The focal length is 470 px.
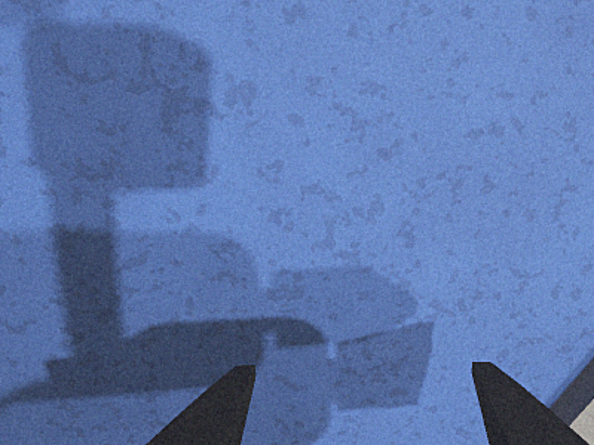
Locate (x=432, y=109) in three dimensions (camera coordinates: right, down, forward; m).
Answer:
(0.038, -0.032, 0.123)

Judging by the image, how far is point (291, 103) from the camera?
0.408 ft

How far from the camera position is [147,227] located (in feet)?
0.463

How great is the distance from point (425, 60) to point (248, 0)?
4.7 centimetres

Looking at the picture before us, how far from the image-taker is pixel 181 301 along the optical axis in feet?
0.499

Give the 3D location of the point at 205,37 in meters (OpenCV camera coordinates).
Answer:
(-0.022, -0.046, 0.118)

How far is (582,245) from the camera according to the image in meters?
0.141

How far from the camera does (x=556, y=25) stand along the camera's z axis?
0.369 feet

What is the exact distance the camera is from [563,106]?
122 millimetres

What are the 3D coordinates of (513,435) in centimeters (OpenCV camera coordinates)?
(4.6, 4.5, 9.5)

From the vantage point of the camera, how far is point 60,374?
0.165m

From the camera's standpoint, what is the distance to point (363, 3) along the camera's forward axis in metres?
0.113

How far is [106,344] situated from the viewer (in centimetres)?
16.0
